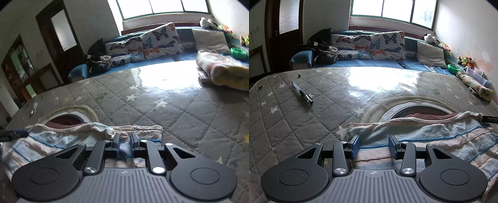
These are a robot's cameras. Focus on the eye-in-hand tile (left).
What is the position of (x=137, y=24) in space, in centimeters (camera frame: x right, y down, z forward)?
(27.8, -172.0, 192.9)

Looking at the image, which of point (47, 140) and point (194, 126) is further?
point (47, 140)

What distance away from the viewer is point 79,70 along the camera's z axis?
1.331m

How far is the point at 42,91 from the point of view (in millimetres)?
2665

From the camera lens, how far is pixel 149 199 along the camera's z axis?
0.123 feet

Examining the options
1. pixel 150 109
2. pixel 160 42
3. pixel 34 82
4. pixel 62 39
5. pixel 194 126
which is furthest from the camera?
pixel 34 82

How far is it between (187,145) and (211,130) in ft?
0.163

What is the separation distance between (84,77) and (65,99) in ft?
3.418

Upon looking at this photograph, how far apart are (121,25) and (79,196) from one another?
8.354ft

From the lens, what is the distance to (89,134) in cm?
17.8

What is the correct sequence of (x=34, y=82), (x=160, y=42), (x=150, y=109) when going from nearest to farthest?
(x=150, y=109)
(x=160, y=42)
(x=34, y=82)

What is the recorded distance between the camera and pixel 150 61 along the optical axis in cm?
136.5

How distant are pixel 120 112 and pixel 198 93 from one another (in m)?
0.176

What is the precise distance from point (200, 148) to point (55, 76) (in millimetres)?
2994

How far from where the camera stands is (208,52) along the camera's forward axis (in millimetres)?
277

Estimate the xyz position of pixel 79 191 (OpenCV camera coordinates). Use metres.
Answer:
(-0.021, 0.038, 0.040)

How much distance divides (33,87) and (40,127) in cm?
333.3

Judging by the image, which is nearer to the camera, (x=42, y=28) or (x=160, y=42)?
(x=160, y=42)

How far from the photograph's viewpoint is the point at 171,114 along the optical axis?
193mm

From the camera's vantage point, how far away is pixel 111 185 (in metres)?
0.046

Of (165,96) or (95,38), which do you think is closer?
(165,96)

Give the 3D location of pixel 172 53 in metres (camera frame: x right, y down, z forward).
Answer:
(0.667, -0.748, 1.371)

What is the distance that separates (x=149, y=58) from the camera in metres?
1.450
